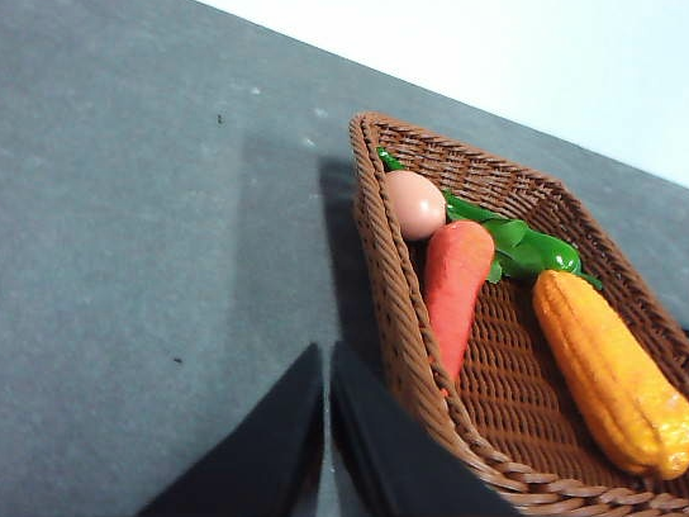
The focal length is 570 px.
1. Any idea how far the carrot @ (460, 247) is from the corn @ (642, 422)?
approximately 12.5 centimeters
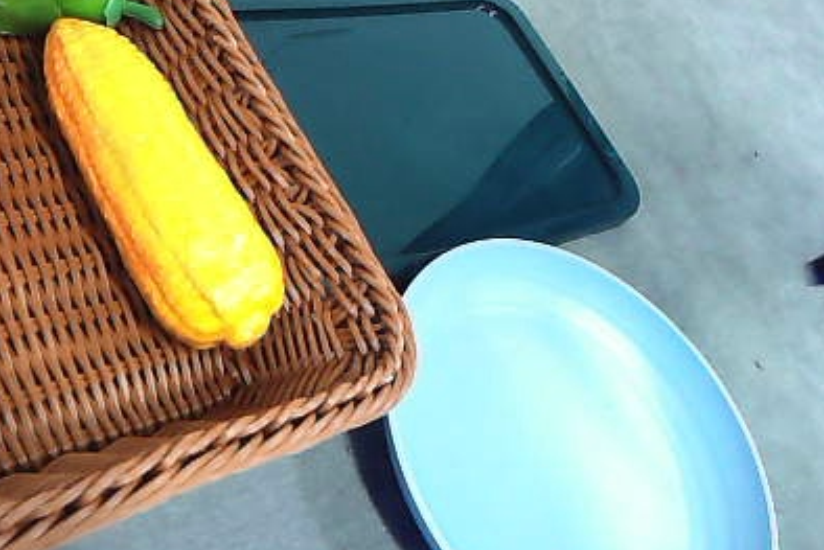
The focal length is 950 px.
2. Any idea how far the plate @ (563, 429) is from the corn @ (195, 251)?
approximately 20.4 centimeters
